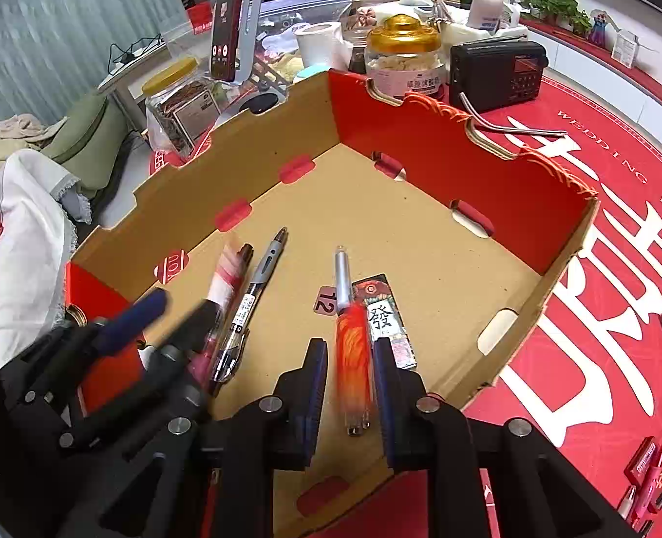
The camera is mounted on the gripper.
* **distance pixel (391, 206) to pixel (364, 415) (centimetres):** 16.6
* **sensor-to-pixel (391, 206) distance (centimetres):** 24.5
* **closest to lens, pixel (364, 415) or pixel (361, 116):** pixel (364, 415)
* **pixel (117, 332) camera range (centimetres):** 12.9
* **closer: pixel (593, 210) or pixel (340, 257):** pixel (593, 210)
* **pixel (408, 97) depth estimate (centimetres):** 18.5
